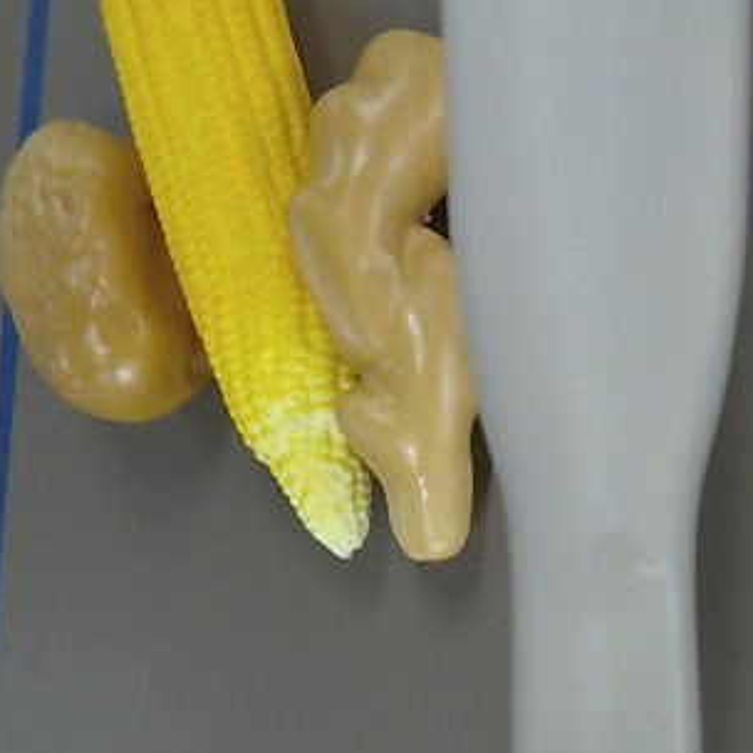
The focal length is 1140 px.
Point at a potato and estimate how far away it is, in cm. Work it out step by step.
Pixel: (80, 261)
Opposite edges: (37, 131), (137, 421)
Apparent span = √((137 − 37)² + (421 − 131)²) = 307 px
Physical span ≈ 8.8 cm
Distance from the camera = focal length × physical span ÷ apparent span = 1140 × 8.8 ÷ 307 = 32.7 cm
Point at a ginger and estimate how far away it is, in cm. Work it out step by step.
Pixel: (377, 271)
Opposite edges: (359, 59), (405, 549)
Apparent span = √((405 − 359)² + (549 − 59)²) = 492 px
Physical span ≈ 12.2 cm
Distance from the camera = focal length × physical span ÷ apparent span = 1140 × 12.2 ÷ 492 = 28.3 cm
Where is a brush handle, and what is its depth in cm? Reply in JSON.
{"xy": [598, 50], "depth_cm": 13.6}
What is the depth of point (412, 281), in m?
0.279
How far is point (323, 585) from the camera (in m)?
0.339
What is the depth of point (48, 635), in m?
0.404
